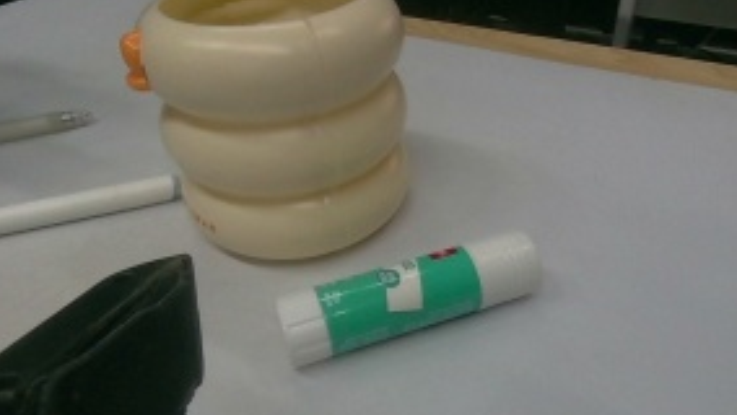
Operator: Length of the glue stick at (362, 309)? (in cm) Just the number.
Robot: 9.5
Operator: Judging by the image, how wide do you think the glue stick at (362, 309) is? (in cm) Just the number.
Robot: 2.4
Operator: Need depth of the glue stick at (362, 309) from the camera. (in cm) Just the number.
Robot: 19.1
